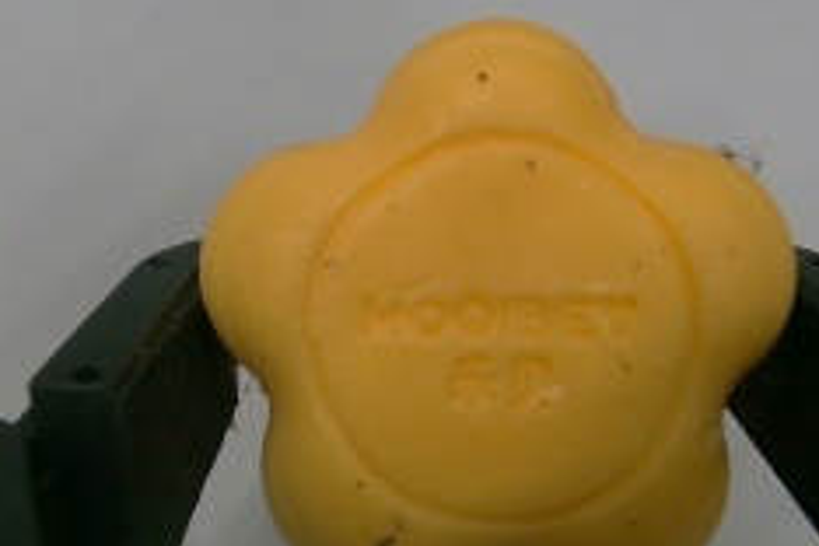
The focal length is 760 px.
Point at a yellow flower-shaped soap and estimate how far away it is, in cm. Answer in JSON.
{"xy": [498, 271], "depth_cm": 6.9}
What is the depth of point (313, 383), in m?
0.071
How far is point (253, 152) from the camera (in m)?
0.173
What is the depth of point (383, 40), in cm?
18.0
